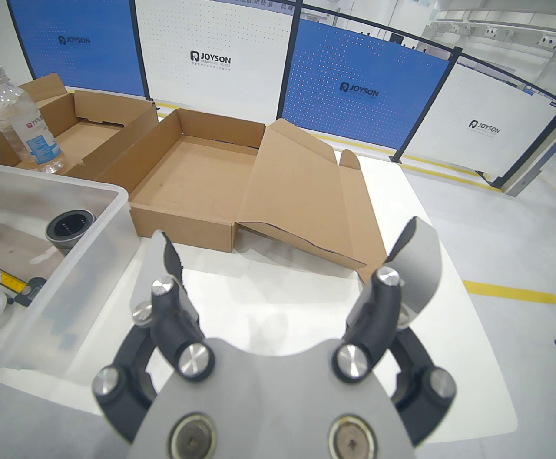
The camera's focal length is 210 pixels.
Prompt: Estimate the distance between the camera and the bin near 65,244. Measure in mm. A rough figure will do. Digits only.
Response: 211

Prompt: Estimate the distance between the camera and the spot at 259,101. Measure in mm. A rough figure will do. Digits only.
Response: 2228

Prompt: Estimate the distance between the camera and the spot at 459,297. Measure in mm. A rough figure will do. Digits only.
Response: 329

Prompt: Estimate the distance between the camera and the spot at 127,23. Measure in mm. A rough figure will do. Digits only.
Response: 1777

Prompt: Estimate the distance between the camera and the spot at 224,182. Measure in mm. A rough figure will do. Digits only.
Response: 421

